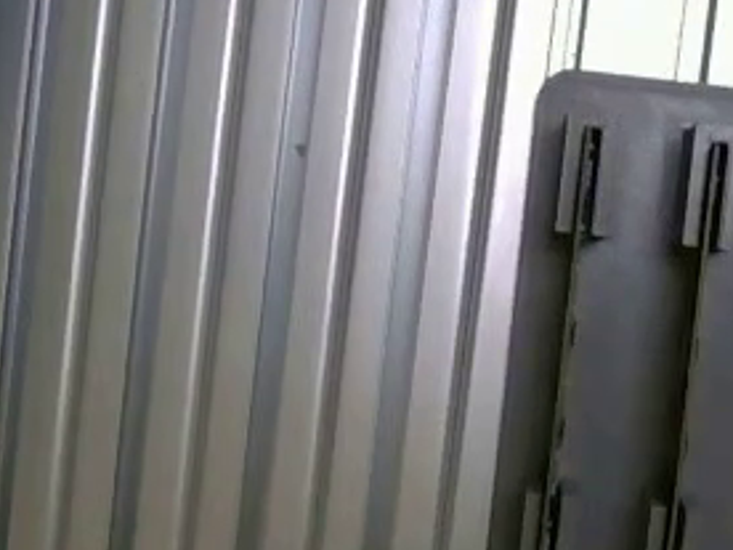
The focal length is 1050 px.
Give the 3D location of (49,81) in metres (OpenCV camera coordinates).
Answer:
(-0.098, -0.061, 0.349)

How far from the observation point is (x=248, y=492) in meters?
0.34

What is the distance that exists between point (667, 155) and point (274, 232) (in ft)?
0.41

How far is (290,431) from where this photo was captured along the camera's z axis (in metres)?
0.34

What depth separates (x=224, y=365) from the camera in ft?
1.11

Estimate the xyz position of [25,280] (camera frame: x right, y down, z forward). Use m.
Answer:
(-0.106, 0.002, 0.352)

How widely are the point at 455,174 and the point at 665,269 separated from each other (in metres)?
0.07

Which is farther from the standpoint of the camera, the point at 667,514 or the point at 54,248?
the point at 54,248

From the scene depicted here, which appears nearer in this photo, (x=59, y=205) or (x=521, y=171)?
(x=521, y=171)

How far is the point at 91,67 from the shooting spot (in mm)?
343

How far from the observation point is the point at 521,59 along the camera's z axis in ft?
1.06

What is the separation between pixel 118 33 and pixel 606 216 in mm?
163

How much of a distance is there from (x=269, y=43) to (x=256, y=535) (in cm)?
15.4

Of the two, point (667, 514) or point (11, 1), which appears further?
point (11, 1)

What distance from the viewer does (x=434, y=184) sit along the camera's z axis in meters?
0.33

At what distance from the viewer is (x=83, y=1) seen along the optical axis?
0.34 meters

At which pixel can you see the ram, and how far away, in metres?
(691, 378), 0.302 metres

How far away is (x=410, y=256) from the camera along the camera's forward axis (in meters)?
0.33
